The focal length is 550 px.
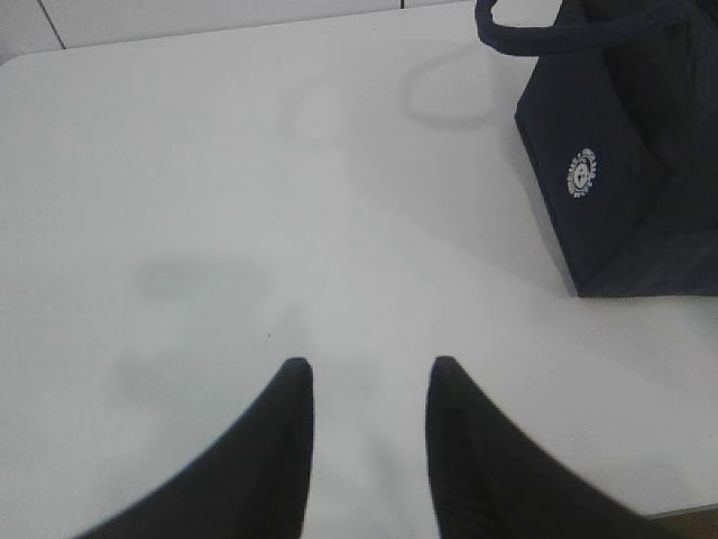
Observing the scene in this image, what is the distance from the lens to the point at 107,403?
314 millimetres

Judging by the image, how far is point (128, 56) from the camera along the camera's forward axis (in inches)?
19.99

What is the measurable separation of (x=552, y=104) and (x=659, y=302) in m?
0.141

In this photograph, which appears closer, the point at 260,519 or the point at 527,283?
the point at 260,519

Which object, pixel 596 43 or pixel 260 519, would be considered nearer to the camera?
pixel 260 519

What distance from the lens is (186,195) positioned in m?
0.405

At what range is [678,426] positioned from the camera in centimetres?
30.0

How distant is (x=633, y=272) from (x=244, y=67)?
365 mm

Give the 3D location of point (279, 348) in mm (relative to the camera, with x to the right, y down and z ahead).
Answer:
(-50, 57, 331)

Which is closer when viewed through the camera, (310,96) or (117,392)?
(117,392)

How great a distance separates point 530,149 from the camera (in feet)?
1.337

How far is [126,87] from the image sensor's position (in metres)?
0.480

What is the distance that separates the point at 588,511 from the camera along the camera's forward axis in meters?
0.066

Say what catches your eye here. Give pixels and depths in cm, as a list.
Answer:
- lunch bag [623,167]: 27.7 cm

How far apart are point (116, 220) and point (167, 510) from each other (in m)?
0.364

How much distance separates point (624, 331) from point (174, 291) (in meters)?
0.282

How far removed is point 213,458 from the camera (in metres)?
0.079

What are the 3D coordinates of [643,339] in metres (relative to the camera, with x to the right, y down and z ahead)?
(0.167, 0.052, 0.332)
